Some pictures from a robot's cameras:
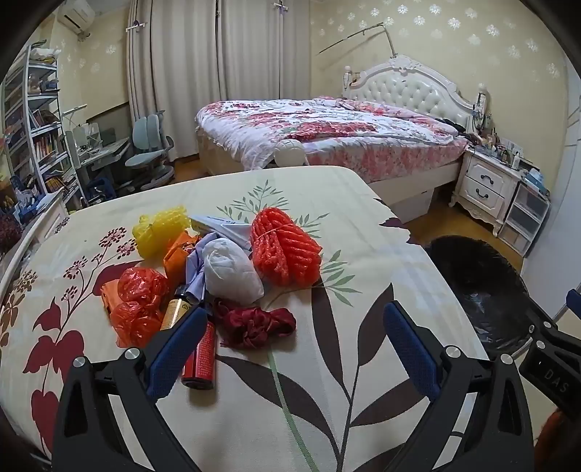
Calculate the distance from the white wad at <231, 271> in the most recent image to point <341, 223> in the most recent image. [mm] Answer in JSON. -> {"estimate_mm": 169}
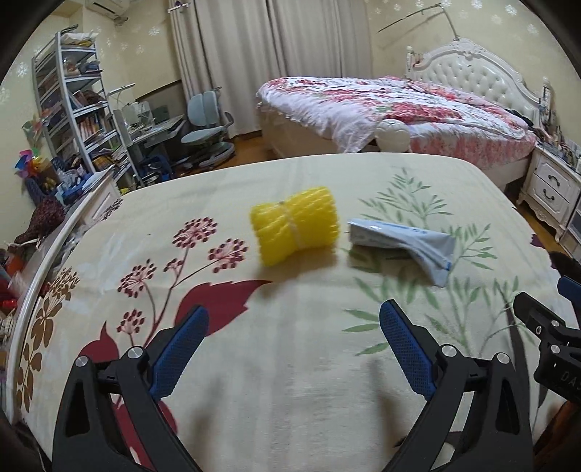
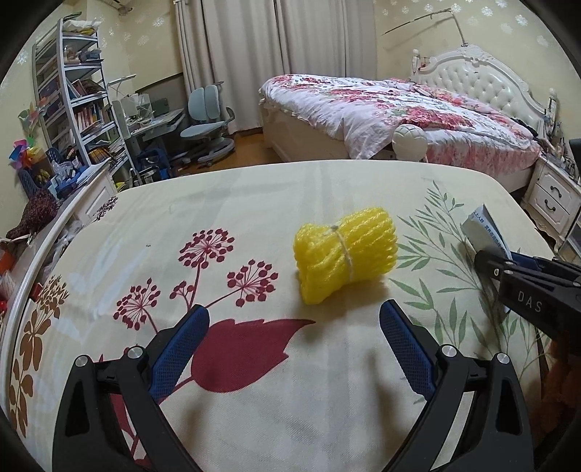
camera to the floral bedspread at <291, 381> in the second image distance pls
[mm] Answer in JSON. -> {"estimate_mm": 114}
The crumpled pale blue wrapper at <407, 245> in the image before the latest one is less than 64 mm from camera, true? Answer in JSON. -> {"estimate": false}
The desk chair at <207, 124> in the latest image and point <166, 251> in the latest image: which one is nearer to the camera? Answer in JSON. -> {"estimate": "point <166, 251> in the latest image"}
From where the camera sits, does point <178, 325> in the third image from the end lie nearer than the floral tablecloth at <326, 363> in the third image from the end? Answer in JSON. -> {"estimate": true}
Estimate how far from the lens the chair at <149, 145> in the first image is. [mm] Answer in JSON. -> {"estimate_mm": 1864}
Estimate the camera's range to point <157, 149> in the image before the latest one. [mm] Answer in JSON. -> {"estimate_mm": 1872}
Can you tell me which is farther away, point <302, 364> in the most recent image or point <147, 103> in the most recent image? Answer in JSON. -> {"estimate": "point <147, 103> in the most recent image"}
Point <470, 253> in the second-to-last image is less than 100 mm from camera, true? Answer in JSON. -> {"estimate": false}
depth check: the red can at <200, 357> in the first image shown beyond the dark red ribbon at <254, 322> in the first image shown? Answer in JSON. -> {"estimate": false}
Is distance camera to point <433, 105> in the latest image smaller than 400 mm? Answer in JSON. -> {"estimate": false}
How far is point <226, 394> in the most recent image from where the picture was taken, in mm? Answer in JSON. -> {"estimate_mm": 105}
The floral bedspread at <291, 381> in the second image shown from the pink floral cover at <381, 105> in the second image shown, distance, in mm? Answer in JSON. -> {"estimate_mm": 739}
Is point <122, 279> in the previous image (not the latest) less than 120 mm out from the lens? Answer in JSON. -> {"estimate": false}
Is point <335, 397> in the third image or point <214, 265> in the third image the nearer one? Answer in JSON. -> {"estimate": "point <335, 397> in the third image"}
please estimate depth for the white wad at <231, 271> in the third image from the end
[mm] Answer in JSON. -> {"estimate_mm": 162}
